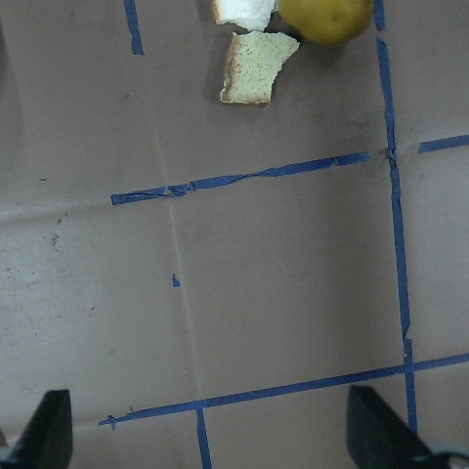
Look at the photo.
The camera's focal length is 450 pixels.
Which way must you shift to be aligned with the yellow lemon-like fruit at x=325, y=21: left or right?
right
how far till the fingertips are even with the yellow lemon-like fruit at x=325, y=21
10.3 in
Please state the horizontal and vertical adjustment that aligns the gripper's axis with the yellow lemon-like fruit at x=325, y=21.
right: 4.7 in and up: 8.5 in
